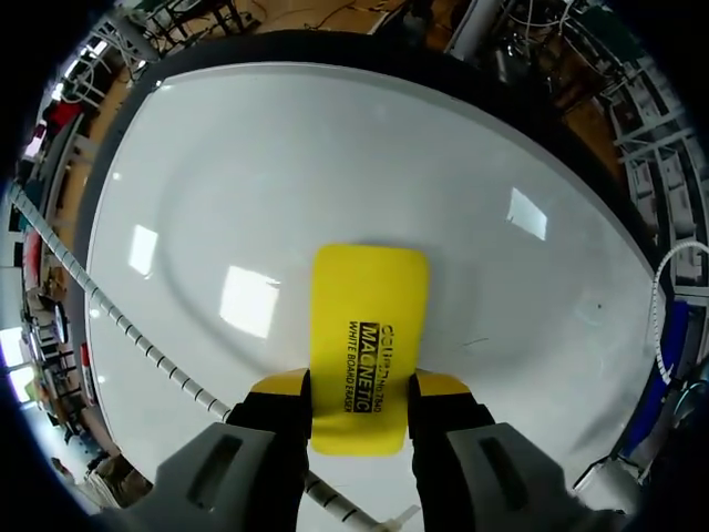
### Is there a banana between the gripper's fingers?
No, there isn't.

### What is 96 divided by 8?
12

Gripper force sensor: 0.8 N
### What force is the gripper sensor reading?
The gripper force sensor reads 0.8 N.

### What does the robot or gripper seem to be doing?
It seems to be using an eraser on a whiteboard.

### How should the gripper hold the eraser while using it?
Firmly by its sides, wiping side down.

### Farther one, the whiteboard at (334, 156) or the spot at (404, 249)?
the whiteboard at (334, 156)

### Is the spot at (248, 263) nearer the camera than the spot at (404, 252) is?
nope

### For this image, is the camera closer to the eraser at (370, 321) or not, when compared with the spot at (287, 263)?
yep

